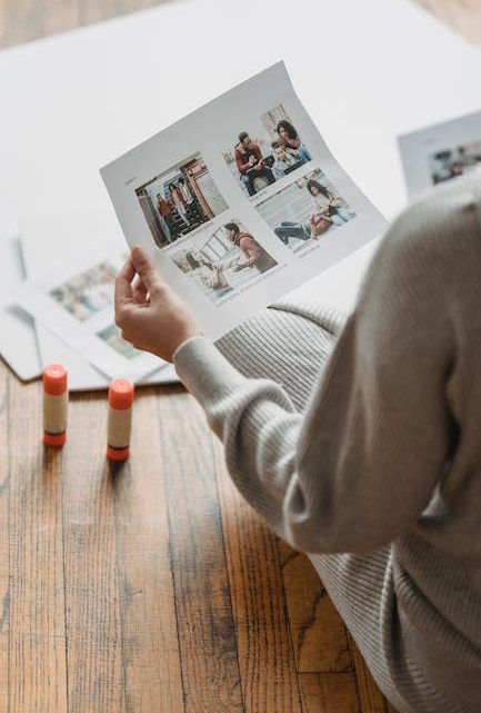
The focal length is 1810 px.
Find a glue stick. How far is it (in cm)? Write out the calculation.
Position in the image: (54, 405)
Endpoints: (54, 364), (54, 445)
Size in pixels = 445 − 364 = 81 px
True size ≈ 9.3 cm
Depth = focal length × true size ÷ size in pixels = 1810 × 9.3 ÷ 81 = 207.8 cm
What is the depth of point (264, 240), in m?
1.839
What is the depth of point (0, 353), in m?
2.243
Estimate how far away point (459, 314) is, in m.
1.358
